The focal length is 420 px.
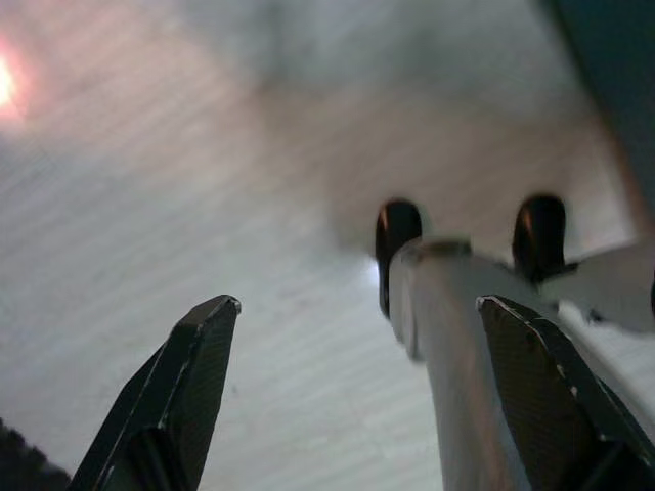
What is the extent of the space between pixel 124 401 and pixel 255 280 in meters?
0.595

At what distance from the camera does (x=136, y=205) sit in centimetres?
66.6

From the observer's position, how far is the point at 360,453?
0.691 metres

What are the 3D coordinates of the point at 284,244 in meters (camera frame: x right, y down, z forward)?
(-0.074, -0.001, 0.646)

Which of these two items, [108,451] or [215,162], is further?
[215,162]

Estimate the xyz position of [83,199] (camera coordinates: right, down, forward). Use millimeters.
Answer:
(-402, -74, 675)

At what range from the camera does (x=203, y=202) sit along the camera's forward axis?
25.68 inches

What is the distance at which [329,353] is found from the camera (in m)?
0.665

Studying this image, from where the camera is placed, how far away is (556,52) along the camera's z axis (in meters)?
0.572

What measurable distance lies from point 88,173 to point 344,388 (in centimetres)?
53.6

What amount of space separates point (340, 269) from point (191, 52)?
1.295 ft

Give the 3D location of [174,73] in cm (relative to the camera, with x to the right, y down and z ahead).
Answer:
(-23.9, -26.2, 63.3)

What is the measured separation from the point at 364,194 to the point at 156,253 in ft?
1.135

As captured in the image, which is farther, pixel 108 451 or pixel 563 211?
pixel 563 211

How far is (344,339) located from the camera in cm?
65.7

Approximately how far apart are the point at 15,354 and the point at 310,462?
1.799ft

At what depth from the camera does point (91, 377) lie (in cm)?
72.3

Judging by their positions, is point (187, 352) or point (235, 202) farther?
point (235, 202)

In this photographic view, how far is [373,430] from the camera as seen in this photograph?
26.81 inches

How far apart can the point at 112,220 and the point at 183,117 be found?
0.671 ft

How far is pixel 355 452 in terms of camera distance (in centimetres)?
69.1

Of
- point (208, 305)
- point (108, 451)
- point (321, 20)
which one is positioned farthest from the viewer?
point (321, 20)

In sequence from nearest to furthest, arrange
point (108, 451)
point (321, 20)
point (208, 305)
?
point (108, 451) < point (208, 305) < point (321, 20)
